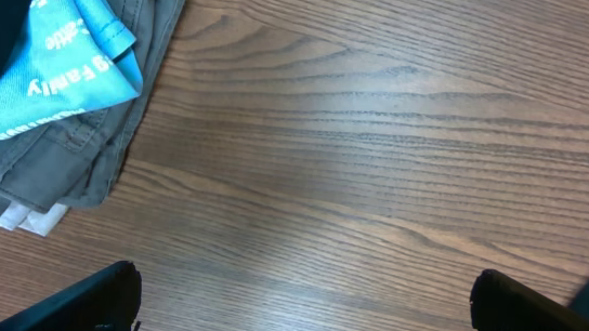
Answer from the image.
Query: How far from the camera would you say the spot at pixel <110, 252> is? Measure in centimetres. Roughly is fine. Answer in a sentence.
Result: The depth of the spot at pixel <110, 252> is 29 centimetres.
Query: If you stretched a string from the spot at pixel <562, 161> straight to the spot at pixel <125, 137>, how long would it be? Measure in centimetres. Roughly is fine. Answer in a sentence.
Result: The straight-line distance between the spot at pixel <562, 161> and the spot at pixel <125, 137> is 34 centimetres.
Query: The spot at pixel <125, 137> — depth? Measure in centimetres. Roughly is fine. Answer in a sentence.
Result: The spot at pixel <125, 137> sits 25 centimetres from the camera.
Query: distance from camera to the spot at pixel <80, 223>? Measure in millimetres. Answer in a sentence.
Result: Looking through the camera, the spot at pixel <80, 223> is about 284 millimetres away.
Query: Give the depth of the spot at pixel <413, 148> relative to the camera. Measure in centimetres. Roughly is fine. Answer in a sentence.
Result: The distance between the lens and the spot at pixel <413, 148> is 27 centimetres.
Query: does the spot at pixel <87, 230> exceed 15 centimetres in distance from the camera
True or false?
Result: True.
